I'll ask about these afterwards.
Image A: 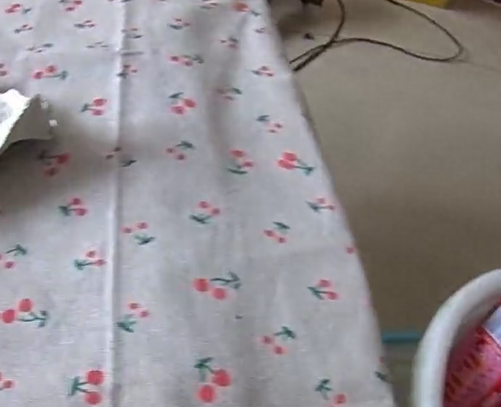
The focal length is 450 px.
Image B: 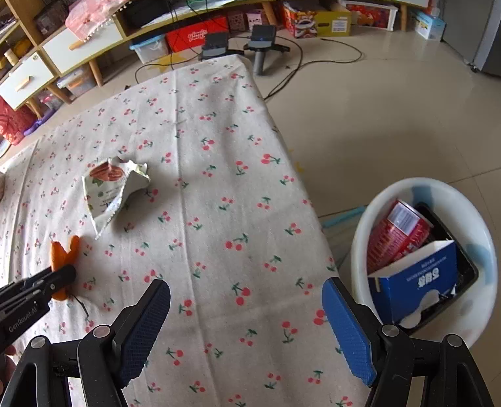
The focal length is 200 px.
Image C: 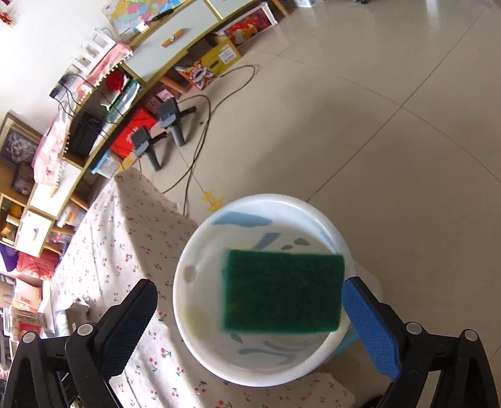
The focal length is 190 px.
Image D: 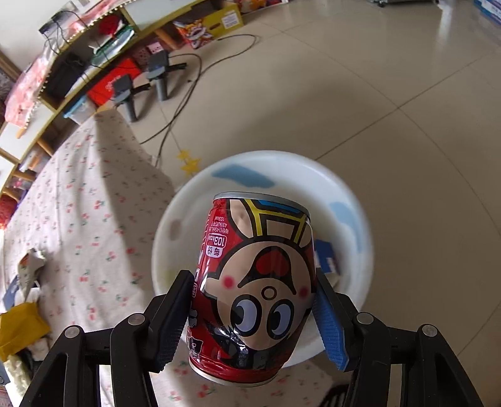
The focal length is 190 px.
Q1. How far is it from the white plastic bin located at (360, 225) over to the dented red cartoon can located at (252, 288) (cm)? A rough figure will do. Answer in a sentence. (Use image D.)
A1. That's roughly 12 cm.

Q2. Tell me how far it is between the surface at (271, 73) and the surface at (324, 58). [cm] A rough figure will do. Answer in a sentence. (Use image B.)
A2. That's roughly 24 cm.

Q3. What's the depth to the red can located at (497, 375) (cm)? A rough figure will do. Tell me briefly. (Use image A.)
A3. 23 cm from the camera.

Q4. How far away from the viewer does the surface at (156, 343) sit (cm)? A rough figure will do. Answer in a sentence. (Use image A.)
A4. I'd say 19 cm.

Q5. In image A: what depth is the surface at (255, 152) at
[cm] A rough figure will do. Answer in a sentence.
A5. It's 27 cm away.

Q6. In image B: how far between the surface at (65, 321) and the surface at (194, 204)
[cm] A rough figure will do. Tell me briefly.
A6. Around 19 cm.

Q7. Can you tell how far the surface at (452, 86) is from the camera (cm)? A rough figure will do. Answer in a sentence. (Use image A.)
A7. The depth is 94 cm.

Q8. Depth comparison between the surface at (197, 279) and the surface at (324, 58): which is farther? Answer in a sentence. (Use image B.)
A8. The surface at (324, 58) is the farther one.

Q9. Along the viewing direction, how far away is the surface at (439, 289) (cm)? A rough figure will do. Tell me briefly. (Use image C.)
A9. 33 cm.

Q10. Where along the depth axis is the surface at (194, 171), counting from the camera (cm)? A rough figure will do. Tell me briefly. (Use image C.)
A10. Maybe 79 cm.

